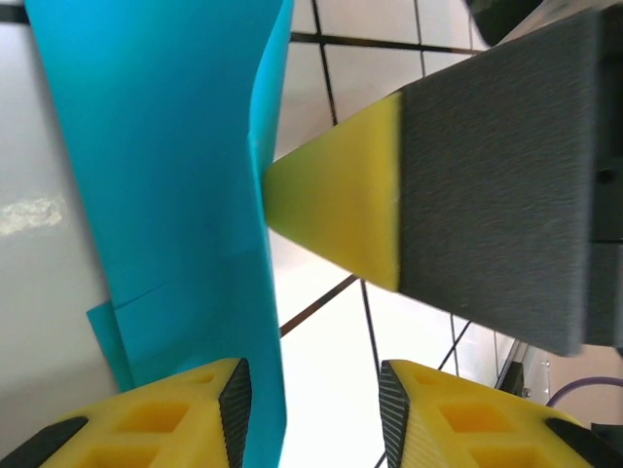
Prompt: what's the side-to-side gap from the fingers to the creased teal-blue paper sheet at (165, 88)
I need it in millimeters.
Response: 37 to the left

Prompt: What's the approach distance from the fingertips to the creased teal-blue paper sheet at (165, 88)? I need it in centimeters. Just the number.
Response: 3.2

